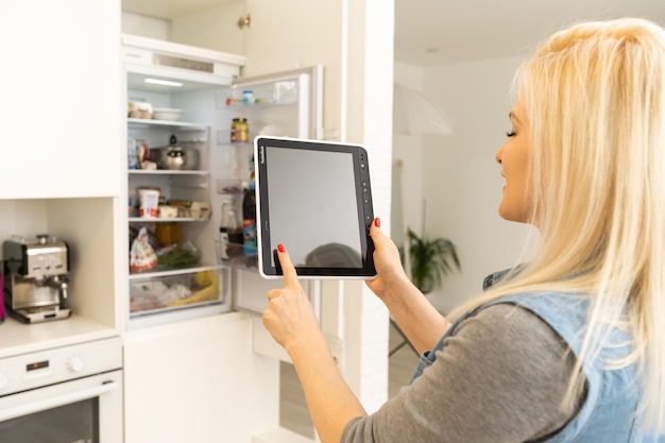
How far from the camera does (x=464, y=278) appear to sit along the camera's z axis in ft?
20.5

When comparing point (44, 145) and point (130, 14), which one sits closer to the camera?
point (44, 145)

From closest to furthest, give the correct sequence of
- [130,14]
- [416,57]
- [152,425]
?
[152,425]
[130,14]
[416,57]

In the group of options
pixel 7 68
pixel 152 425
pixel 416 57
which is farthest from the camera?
pixel 416 57

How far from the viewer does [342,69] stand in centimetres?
223

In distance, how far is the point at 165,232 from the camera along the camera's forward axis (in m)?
2.77

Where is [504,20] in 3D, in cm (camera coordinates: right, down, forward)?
(112, -132, 431)

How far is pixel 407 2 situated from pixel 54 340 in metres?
2.70

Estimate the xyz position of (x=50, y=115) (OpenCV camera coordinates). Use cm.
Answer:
(-88, -33, 205)

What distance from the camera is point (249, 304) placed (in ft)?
8.50

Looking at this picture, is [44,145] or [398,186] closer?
[44,145]

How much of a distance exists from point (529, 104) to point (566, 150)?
0.28ft

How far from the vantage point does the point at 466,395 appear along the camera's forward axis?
0.72 m

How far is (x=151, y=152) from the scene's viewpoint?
9.04 ft

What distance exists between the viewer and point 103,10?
2.14m

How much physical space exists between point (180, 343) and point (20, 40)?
1.14 m

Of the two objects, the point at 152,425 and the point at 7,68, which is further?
the point at 152,425

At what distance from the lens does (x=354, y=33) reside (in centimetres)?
222

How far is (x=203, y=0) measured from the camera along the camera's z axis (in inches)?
106

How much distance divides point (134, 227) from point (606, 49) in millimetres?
2228

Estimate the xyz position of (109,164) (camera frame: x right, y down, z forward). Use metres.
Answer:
(-0.74, -0.19, 2.18)

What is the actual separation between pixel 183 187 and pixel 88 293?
0.67 meters

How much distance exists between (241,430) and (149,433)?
16.9 inches
